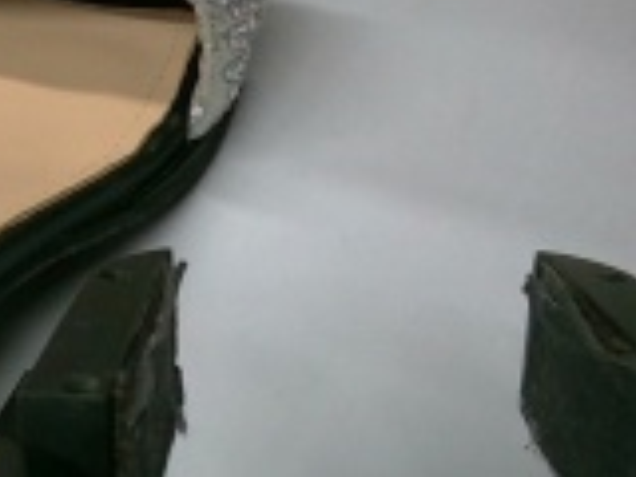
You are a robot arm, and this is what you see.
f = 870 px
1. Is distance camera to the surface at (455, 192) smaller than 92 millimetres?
no
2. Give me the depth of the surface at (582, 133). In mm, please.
176 millimetres.
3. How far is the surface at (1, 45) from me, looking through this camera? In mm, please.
The surface at (1, 45) sits about 197 millimetres away.
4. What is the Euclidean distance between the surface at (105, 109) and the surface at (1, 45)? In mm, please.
approx 40 millimetres
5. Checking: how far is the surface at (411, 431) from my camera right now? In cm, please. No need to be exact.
It's 14 centimetres away.
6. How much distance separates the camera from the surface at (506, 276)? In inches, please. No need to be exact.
Around 6 inches.
